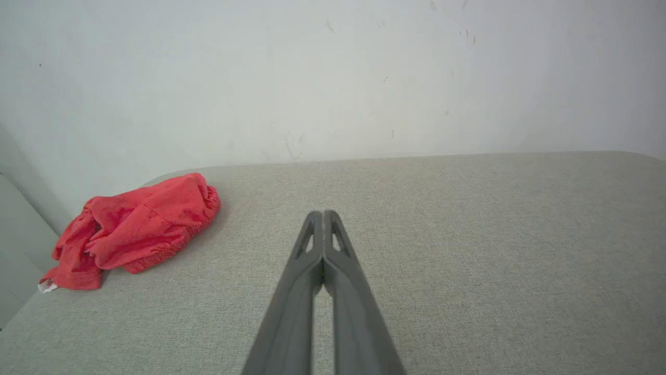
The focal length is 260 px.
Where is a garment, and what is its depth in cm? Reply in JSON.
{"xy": [135, 228], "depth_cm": 26.7}
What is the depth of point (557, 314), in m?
0.22
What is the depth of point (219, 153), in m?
0.67
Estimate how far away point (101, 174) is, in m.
0.70
